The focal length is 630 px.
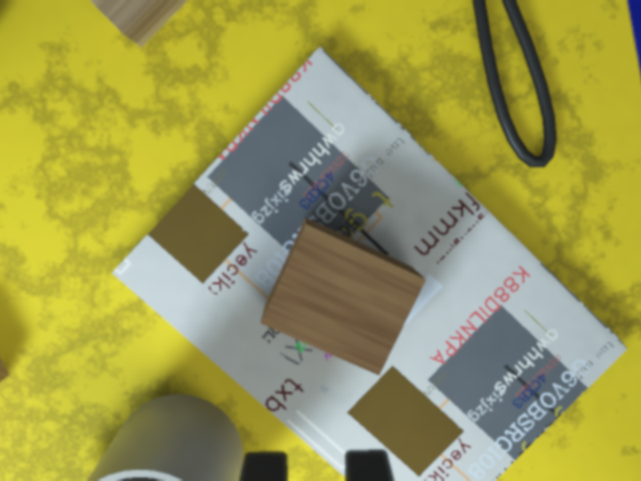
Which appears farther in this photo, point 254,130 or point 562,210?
point 562,210

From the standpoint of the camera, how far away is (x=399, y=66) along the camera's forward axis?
0.332 metres

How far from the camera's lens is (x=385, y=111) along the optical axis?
323 millimetres

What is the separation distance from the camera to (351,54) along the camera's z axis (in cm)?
33.0

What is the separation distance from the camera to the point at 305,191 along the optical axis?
32.6cm

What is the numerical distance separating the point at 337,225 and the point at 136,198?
10.8 centimetres

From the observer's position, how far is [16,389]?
34.7cm

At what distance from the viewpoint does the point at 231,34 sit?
0.327 m

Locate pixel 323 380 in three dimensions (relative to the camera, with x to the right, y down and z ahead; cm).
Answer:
(0.2, 7.5, 33.9)

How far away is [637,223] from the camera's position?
13.67 inches

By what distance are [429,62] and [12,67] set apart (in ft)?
0.712

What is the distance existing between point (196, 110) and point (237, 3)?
0.192 feet

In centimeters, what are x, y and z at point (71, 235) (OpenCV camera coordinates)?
(-13.4, -0.3, 33.8)

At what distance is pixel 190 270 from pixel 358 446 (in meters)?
0.133

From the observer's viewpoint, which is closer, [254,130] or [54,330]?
[254,130]

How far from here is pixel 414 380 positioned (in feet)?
1.119
